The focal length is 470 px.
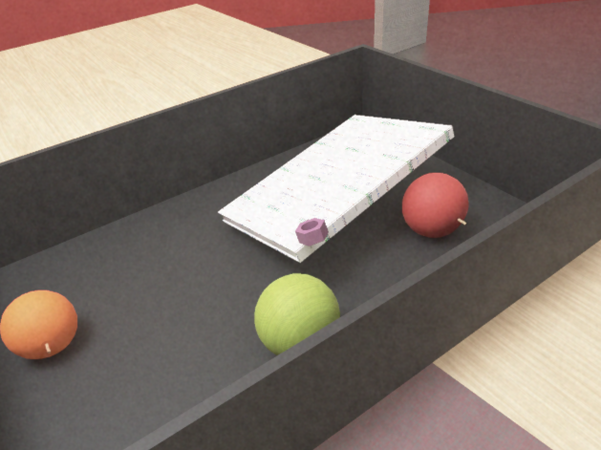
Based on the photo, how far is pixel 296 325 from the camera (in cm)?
37.5

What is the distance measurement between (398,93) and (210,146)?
0.908 ft

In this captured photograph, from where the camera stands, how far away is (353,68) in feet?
2.34

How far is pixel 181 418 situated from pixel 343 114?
22.78 inches

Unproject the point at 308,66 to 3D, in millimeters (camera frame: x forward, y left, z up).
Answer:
(664, -11, 221)

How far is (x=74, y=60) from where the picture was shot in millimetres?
1147

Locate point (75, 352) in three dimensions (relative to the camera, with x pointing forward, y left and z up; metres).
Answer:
(0.446, 0.213, -0.121)

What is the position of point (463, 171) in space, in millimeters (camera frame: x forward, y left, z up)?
(635, -218, 71)

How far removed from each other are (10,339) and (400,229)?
40.6 centimetres

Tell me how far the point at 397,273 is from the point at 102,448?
31.2 cm

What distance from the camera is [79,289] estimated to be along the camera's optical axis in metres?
0.51

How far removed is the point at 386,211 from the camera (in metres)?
0.58

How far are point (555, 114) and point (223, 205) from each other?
15.58 inches

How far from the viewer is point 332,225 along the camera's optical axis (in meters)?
0.46

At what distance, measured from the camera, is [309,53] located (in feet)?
3.48

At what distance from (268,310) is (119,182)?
1.009ft

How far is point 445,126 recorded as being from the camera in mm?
527

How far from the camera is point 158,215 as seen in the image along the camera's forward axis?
61.0 cm
